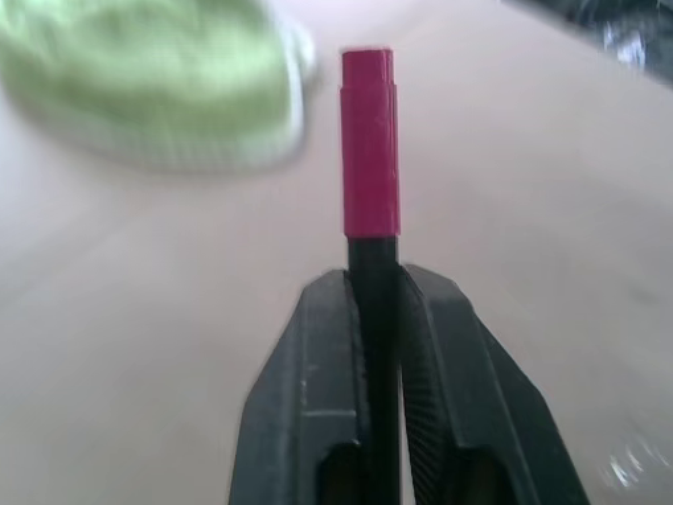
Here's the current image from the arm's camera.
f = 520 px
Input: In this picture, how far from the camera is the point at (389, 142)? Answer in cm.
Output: 9.7 cm.
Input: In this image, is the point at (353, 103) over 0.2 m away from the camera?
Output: Nope.
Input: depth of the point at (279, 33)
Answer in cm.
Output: 40.9 cm.
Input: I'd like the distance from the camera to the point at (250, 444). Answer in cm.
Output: 6.0 cm.
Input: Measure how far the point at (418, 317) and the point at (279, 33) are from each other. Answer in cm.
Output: 38.3 cm.
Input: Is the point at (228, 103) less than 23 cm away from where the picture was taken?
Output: Nope.
